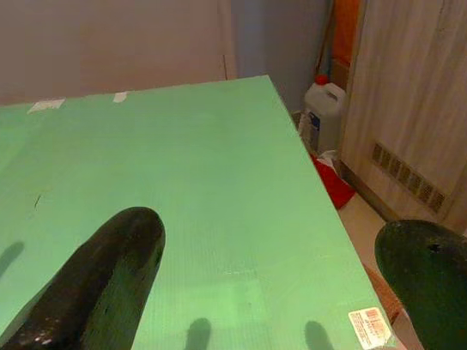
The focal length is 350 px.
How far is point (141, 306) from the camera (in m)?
0.087
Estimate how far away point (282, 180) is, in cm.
36.1
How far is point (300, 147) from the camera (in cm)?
40.2
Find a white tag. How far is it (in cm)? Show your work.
Location: (373, 332)
Edges: (356, 333), (384, 320)
Size in pixels = sqrt((384 - 356)^2 + (333 - 320)^2) = 31 px
Actual size: about 2.2 cm
Distance from the camera = focal length * actual size / size in pixels = 350 * 2.2 / 31 = 24.8 cm
